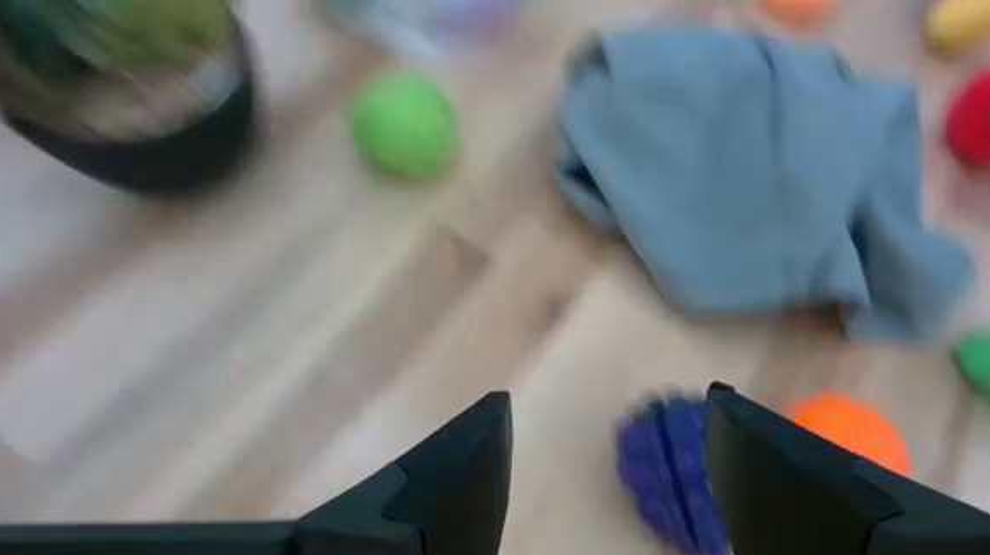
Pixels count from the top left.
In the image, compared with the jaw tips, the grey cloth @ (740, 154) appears higher.
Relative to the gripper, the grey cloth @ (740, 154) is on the right.
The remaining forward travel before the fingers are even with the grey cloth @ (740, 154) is 7.2 inches.
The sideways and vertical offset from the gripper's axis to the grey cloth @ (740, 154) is 3.2 inches right and 1.5 inches up.
